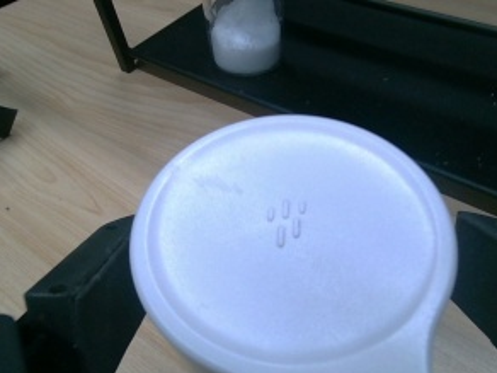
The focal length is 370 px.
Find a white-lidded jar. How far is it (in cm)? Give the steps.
Pixel: (293, 241)
Endpoints: (131, 262), (455, 262)
Size in the image = 455 - 131 = 324 px
True size: about 6.1 cm
Distance = focal length * true size / size in the image = 370 * 6.1 / 324 = 7.0 cm
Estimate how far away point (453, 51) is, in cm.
30.9
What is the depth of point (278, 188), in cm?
7.8
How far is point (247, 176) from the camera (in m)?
0.080
